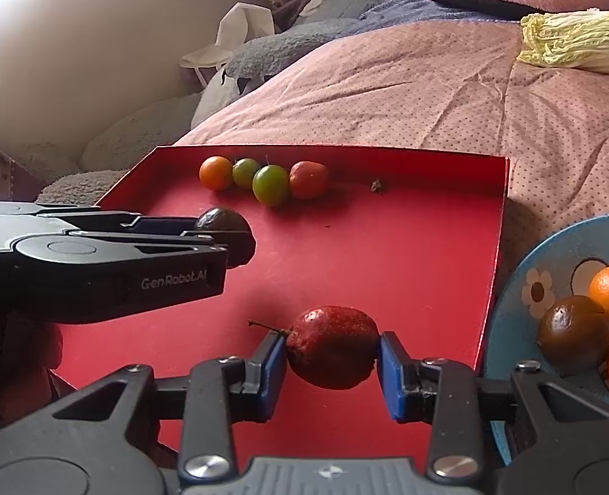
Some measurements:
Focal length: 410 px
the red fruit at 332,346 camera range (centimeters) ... 12.7
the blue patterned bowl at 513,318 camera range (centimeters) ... 19.1
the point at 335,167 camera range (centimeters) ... 32.2
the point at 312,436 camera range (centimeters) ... 19.1
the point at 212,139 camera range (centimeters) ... 45.5
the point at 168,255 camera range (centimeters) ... 14.3
